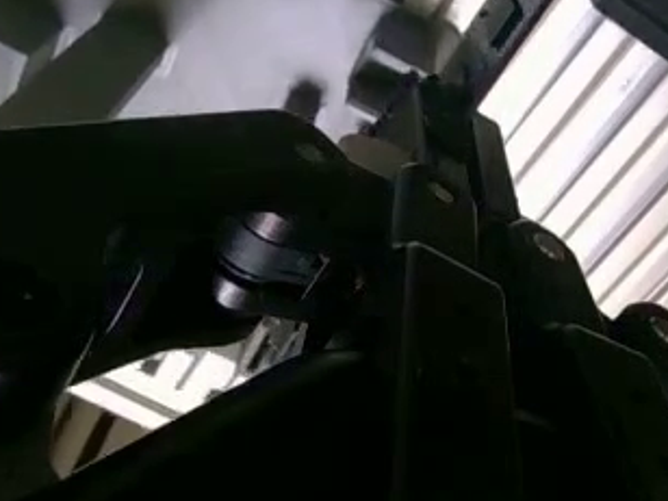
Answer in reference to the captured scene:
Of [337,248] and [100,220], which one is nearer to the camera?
[100,220]

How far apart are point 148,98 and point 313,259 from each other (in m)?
0.30

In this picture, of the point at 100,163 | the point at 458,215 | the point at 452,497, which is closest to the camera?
the point at 452,497

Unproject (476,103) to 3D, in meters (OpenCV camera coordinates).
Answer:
(0.026, -0.027, 0.153)

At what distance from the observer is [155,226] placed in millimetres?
90

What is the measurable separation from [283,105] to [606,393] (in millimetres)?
316

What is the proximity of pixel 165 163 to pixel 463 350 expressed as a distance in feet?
0.12

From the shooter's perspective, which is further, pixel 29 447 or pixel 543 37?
pixel 543 37

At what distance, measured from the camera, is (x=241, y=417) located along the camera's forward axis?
0.252ft

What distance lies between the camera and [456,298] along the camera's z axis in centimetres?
9.2

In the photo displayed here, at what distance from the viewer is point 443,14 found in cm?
36.4

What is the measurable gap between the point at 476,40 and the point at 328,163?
0.207 ft

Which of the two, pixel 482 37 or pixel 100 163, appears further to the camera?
pixel 482 37

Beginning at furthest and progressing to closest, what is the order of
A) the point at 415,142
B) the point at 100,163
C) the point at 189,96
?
the point at 189,96 → the point at 415,142 → the point at 100,163

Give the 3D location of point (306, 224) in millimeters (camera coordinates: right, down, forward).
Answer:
(-3, -3, 104)

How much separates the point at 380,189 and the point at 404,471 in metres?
0.06

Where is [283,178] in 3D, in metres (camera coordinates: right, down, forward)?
(-0.006, -0.009, 0.103)

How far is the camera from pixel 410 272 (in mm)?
93

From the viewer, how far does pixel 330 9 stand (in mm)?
364

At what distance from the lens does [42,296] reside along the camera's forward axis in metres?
0.07

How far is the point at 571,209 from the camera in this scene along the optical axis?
409 millimetres

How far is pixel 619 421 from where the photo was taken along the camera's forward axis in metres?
0.08

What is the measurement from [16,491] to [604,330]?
0.07 metres
